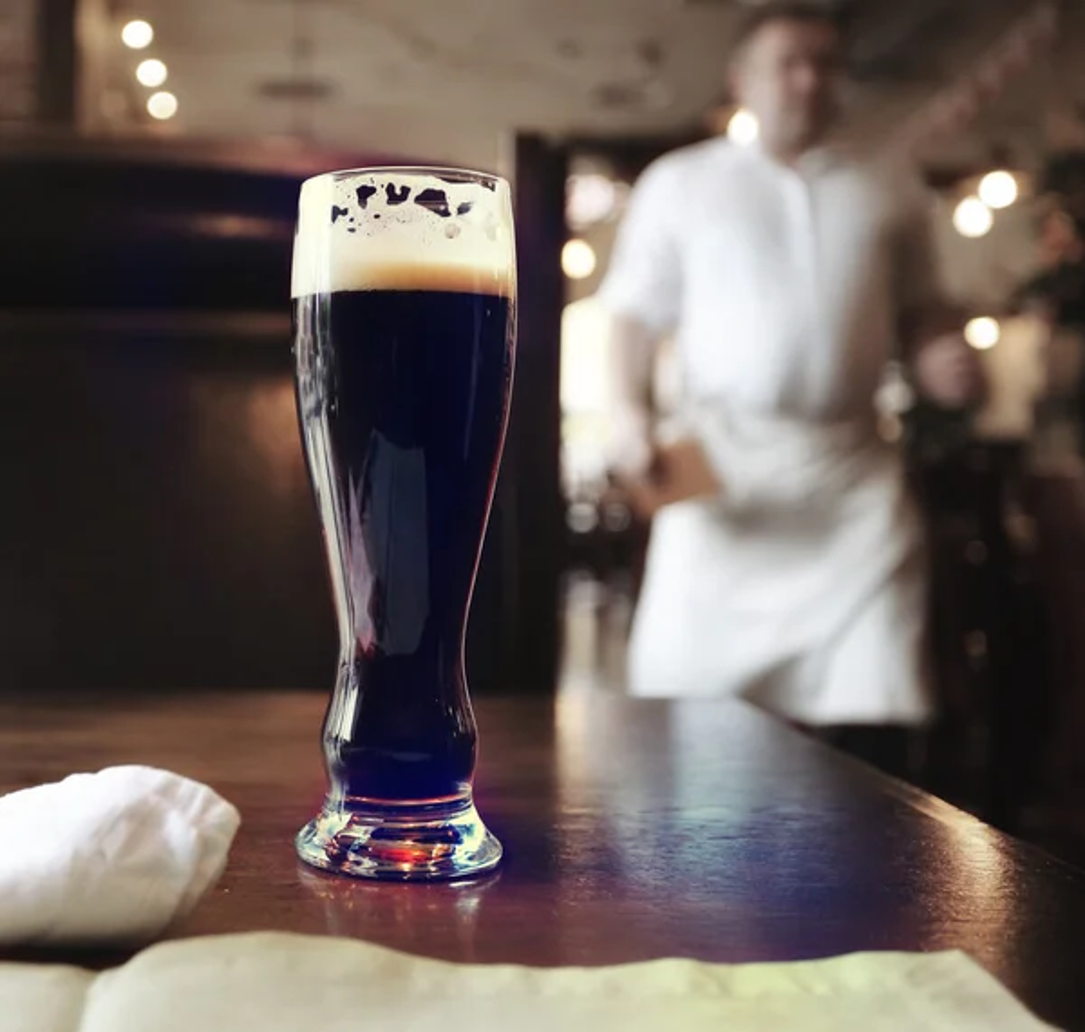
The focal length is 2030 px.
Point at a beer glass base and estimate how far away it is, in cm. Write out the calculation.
Pixel: (398, 841)
Endpoints: (297, 837), (500, 844)
Apparent span = √((500 - 297)² + (844 - 837)²) = 203 px
True span ≈ 6.6 cm
Depth = focal length × true span / apparent span = 2030 × 6.6 / 203 = 66.0 cm
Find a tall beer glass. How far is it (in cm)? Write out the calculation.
Pixel: (402, 494)
Endpoints: (396, 873), (407, 168)
Apparent span = √((407 - 396)² + (873 - 168)²) = 705 px
True span ≈ 23.4 cm
Depth = focal length × true span / apparent span = 2030 × 23.4 / 705 = 67.4 cm
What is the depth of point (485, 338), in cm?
67.3
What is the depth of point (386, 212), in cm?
67.1
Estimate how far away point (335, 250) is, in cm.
67.0
